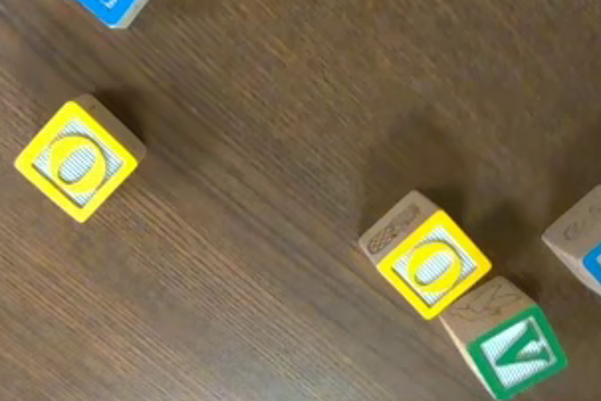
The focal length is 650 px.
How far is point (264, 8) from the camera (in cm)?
22.7
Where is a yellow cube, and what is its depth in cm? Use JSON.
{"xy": [435, 265], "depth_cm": 22.5}
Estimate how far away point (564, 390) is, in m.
0.275
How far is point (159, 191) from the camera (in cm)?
24.7
